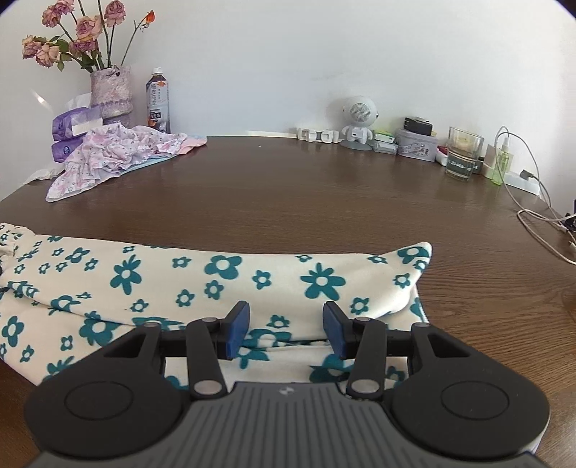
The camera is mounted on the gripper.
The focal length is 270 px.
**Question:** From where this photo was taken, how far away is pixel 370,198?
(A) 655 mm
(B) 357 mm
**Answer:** B

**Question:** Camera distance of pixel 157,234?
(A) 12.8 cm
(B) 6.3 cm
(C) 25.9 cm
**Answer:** C

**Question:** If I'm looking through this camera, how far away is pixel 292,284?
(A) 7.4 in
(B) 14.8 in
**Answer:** A

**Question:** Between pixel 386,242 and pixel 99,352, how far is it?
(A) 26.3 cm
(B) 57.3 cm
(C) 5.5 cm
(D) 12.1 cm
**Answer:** A

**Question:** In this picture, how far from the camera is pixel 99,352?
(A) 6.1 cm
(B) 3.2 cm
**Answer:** A

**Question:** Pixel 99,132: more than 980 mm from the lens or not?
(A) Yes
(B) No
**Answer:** B

